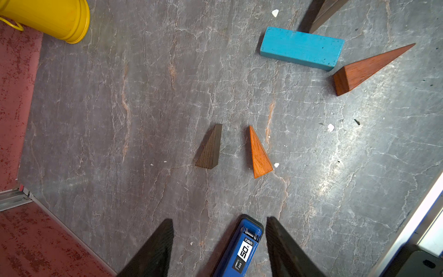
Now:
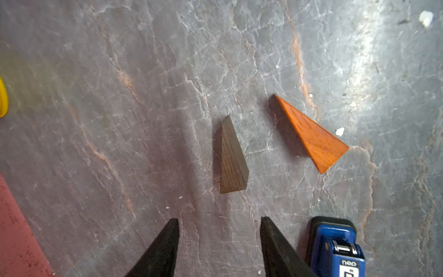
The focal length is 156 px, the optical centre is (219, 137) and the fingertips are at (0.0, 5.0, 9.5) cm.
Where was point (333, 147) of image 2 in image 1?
[265, 165]
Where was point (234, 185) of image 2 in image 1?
[205, 163]
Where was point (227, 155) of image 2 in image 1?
[210, 143]
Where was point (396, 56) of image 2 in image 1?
[314, 138]
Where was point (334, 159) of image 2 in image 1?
[263, 173]
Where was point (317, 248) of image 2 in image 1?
[236, 235]
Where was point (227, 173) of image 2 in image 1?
[205, 154]
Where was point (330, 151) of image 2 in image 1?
[263, 166]
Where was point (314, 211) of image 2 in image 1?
[245, 209]
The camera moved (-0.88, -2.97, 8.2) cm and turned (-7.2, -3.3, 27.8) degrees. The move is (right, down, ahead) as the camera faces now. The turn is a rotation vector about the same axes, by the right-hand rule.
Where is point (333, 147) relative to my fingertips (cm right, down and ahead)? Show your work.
Match in image 1: (265, 165)
Lens distortion: small
With the camera's turn undone = (265, 165) rotated by (7.2, 3.3, -27.8) degrees = (278, 119)
Shift in x = 278 − 333 = -55 px
Pixels from centre = 278 − 219 = 59 px
Depth = (focal length × move right − pixels from centre × move ahead) ÷ shift = (156 × (-0.88) − 59 × 8.2) ÷ (-55) = (-137.28 − 483.8) ÷ (-55) = -621.08 ÷ (-55) = 11.3 cm
Right of the camera = (x − centre x) × depth ÷ focal length = (333 − 219) × 11.3 ÷ 156 = 8.3 cm
Down from the camera = (y − centre y) × depth ÷ focal length = (147 − 137) × 11.3 ÷ 156 = 0.7 cm
From the fingertips = (right, down, depth) − fingertips = (8.3, 0.7, 11.3) − (0.0, 5.0, 9.5) = (8.3, -4.3, 1.8) cm
Between the fingers? no
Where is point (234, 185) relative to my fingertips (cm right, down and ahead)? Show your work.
Match in image 1: (205, 163)
Lens distortion: small
With the camera's turn undone = (205, 163) rotated by (7.2, 3.3, -27.8) degrees = (223, 145)
Shift in y = 145 − 185 = -40 px
Pixels from centre = 145 − 137 = 8 px
Depth = (focal length × move down − pixels from centre × move ahead) ÷ shift = (156 × (-2.97) − 8 × 8.2) ÷ (-40) = (-463.32 − 65.6) ÷ (-40) = -528.92 ÷ (-40) = 13.2 cm
Right of the camera ≈ 1.2 cm
Down from the camera ≈ 3.8 cm
From the fingertips = (right, down, depth) − fingertips = (1.2, 3.8, 13.2) − (0.0, 5.0, 9.5) = (1.2, -1.2, 3.7) cm
Between the fingers? no
